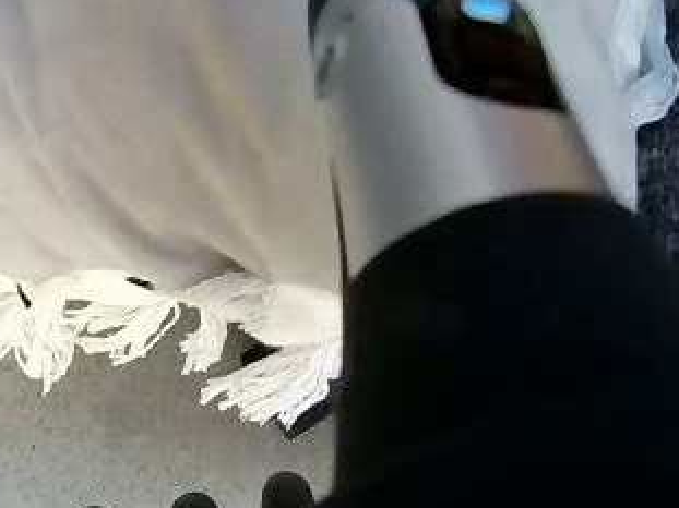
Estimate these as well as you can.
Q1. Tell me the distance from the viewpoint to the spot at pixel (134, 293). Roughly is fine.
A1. 190 millimetres.

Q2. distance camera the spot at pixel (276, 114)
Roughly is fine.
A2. 132 millimetres.

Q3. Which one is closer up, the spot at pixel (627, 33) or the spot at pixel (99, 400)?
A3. The spot at pixel (627, 33).

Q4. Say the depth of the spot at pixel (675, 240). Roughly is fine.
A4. 185 millimetres.

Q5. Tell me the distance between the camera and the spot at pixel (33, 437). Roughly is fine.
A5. 342 millimetres.

